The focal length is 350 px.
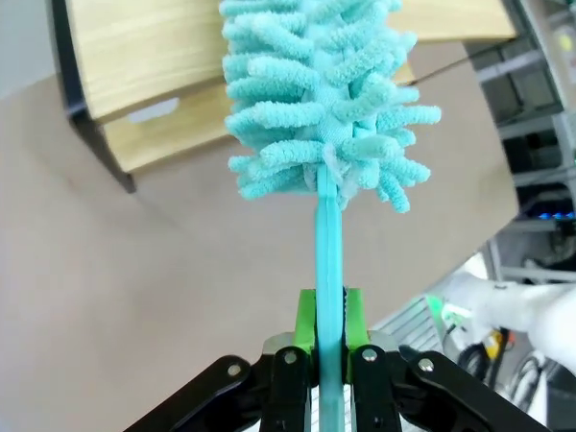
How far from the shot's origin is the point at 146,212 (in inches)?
18.37

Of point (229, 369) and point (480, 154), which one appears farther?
point (480, 154)

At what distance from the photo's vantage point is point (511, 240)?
200.8 cm

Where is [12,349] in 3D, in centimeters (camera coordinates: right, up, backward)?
(-41.7, -20.0, -37.8)

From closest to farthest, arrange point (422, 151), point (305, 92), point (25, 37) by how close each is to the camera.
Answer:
point (305, 92), point (25, 37), point (422, 151)

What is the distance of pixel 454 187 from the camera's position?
67.9 cm

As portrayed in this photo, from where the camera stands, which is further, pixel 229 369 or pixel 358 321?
pixel 358 321

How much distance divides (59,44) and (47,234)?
36.6 cm

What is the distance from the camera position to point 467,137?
0.699 m

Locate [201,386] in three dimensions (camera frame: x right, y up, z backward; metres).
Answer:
(-0.026, -0.051, -0.094)

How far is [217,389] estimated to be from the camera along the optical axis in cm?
9.4

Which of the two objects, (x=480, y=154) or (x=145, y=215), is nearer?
(x=145, y=215)

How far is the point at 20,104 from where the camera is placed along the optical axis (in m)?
0.391

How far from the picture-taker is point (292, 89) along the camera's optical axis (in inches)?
4.80

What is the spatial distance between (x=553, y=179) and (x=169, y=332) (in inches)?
70.90

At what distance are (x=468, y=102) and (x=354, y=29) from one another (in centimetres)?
74.5

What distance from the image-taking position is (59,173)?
1.371 feet

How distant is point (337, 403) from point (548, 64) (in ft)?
5.550

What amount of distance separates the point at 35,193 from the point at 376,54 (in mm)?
490

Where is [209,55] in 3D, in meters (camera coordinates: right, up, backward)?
(-0.041, 0.083, -0.163)

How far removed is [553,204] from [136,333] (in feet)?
7.745

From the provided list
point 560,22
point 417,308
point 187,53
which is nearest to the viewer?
point 187,53

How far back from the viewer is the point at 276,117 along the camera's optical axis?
112mm
